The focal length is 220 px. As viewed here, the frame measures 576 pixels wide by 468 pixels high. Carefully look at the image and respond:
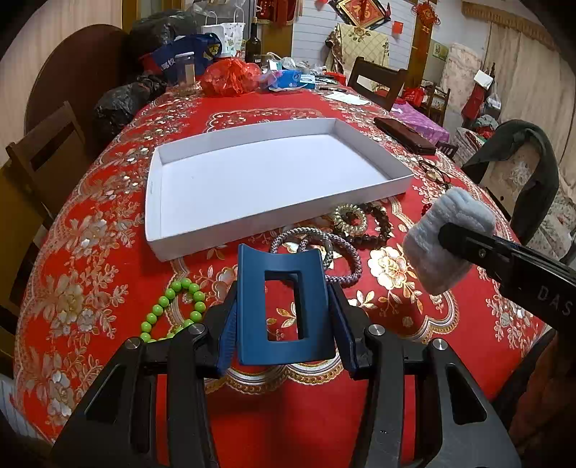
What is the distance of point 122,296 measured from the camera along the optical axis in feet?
0.545

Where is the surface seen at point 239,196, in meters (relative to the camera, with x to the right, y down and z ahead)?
(-0.054, -0.047, 0.259)

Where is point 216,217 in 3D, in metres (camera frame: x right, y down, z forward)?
(-0.075, -0.021, 0.235)

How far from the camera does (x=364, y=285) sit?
0.627 feet

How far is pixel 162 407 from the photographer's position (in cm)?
10.8

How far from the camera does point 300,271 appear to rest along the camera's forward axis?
0.121 metres

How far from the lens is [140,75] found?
32.99 inches

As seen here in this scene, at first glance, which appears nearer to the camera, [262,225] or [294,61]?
[262,225]

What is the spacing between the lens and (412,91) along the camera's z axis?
238.6 cm

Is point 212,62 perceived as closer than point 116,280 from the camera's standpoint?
No

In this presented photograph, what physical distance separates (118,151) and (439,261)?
56.4cm

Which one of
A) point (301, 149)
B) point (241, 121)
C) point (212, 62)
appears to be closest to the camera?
point (301, 149)

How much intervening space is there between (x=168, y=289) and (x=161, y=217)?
4.04 inches

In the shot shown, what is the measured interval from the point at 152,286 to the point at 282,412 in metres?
0.154

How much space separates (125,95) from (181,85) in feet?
0.826

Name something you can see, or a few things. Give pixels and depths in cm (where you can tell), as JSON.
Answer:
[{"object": "silver braided bangle", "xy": [338, 252]}, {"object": "green bead bracelet", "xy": [172, 309]}, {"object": "counter", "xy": [414, 324], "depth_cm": 16.4}, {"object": "empty white tray", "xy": [158, 201], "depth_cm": 24.5}]

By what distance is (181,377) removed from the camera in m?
0.050

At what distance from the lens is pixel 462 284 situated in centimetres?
19.0
